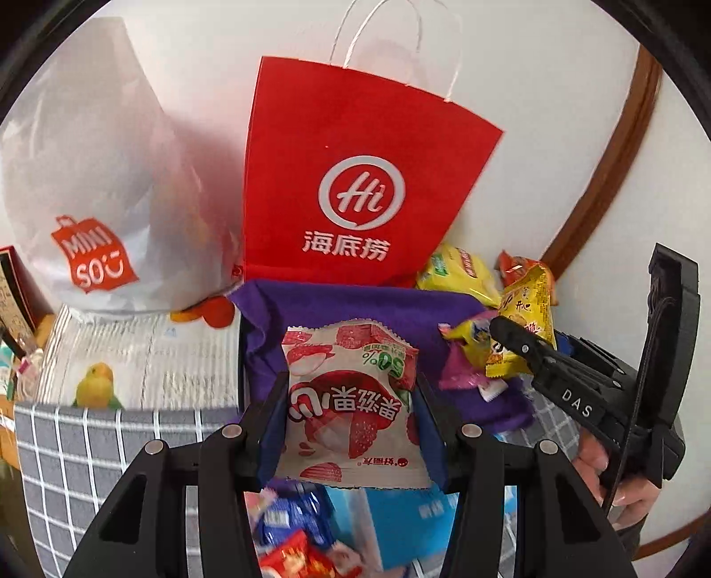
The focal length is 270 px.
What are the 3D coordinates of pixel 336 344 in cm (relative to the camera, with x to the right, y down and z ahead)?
(-0.6, 1.5, 11.3)

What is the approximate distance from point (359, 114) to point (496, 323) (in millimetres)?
195

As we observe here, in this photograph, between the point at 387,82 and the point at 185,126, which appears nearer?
the point at 387,82

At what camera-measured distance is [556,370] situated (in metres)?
0.111

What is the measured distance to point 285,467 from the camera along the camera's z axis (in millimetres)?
89

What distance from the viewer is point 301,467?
0.291 ft

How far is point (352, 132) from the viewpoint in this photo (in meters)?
0.193

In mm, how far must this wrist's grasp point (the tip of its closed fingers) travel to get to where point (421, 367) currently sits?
209

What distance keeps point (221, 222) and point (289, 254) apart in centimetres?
9.2

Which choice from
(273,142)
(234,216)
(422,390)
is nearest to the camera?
(422,390)

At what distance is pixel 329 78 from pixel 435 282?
0.301m

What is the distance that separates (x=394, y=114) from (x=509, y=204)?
36.8 cm

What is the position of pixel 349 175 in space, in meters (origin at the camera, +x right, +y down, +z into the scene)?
(0.000, -0.120, 0.226)

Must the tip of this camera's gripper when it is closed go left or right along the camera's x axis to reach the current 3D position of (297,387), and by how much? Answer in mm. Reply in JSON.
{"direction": "left", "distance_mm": 20}

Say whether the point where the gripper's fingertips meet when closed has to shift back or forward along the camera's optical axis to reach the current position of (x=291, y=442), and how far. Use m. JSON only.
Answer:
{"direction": "back", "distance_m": 0.037}

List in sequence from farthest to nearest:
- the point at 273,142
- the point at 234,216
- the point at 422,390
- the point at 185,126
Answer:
the point at 234,216
the point at 185,126
the point at 273,142
the point at 422,390

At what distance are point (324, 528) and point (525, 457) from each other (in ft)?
0.606

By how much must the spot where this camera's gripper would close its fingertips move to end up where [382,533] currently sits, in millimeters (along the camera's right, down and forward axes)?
(23, 125, 15)

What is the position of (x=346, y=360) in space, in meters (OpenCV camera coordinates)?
(-0.001, 0.020, 0.105)

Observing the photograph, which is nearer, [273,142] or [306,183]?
[273,142]

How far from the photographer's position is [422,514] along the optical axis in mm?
158

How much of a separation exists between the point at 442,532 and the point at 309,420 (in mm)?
168

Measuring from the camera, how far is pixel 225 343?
27.4cm

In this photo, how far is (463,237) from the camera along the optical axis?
47.3 centimetres

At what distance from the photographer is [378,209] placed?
26.1cm

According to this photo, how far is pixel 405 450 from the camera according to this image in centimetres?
9.0

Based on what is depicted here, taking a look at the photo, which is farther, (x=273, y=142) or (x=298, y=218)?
(x=298, y=218)
